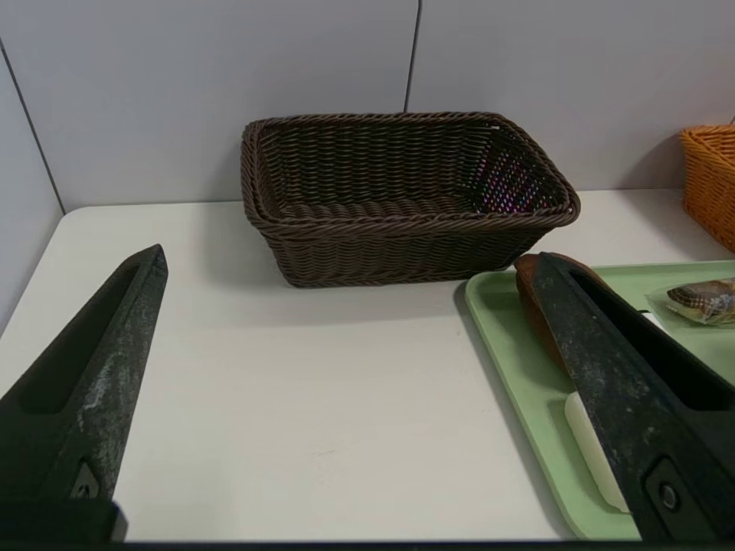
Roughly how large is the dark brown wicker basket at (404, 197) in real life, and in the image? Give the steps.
Real size ≈ 29.4 cm
Edge pixels: (244, 203), (573, 191)
Size in pixels = √((573 − 244)² + (203 − 191)²) = 329 px
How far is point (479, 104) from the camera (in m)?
0.55
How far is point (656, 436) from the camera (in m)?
0.08
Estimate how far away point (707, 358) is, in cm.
42.4
